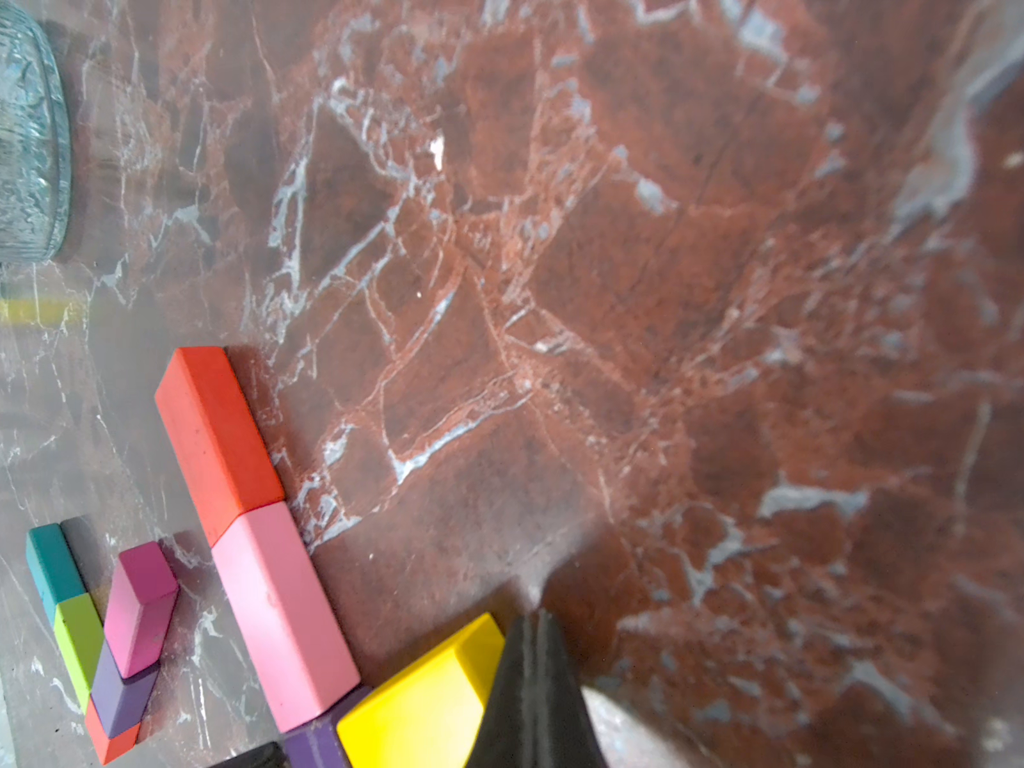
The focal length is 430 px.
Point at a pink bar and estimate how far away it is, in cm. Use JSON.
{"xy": [283, 612], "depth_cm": 13.0}
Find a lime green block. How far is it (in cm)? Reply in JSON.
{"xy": [79, 628], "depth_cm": 26.6}
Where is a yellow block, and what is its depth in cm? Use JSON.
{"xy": [411, 726], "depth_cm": 10.3}
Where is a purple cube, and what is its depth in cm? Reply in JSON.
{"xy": [121, 694], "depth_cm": 21.9}
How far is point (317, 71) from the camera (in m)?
0.119
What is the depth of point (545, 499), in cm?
9.5
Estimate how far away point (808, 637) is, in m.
0.071
